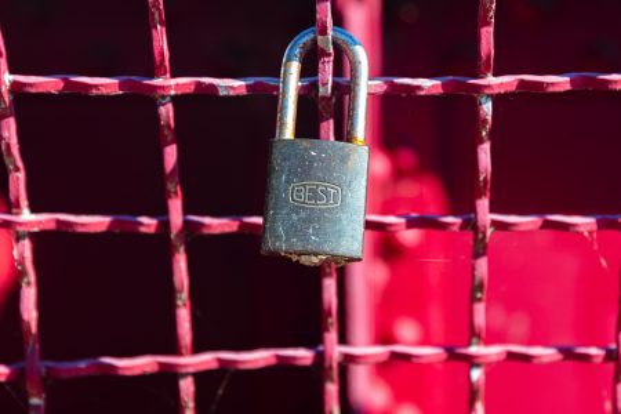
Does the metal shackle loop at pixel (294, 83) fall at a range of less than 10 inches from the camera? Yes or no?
No.
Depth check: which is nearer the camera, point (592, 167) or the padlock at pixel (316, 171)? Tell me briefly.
The padlock at pixel (316, 171), it seems.
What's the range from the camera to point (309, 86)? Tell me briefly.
Point (309, 86) sits about 19.6 inches away.
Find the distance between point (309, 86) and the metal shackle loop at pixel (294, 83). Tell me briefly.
It comes to 1.2 inches.
